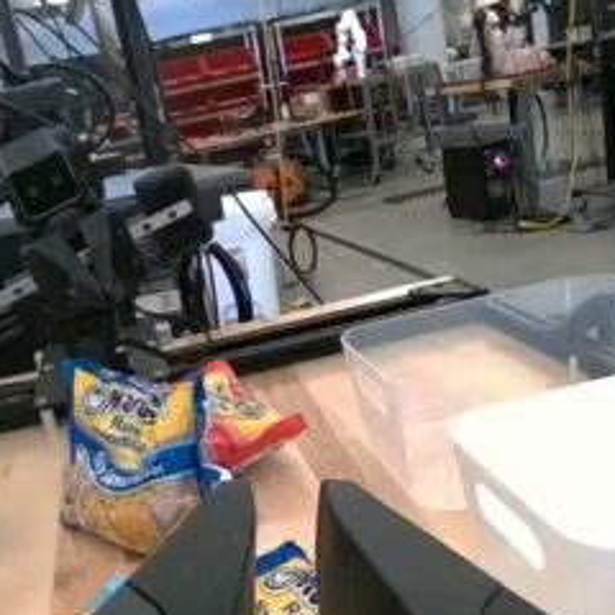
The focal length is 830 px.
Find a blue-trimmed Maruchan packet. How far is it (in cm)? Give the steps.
Pixel: (137, 475)
Endpoints: (135, 552), (139, 377)
Apparent size = sqrt((139 - 135)^2 + (552 - 377)^2) = 175 px
Physical size ≈ 11.3 cm
Distance = focal length * physical size / apparent size = 830 * 11.3 / 175 = 53.6 cm
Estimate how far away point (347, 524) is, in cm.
9.0
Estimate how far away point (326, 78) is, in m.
5.51
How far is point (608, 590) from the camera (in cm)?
29.7
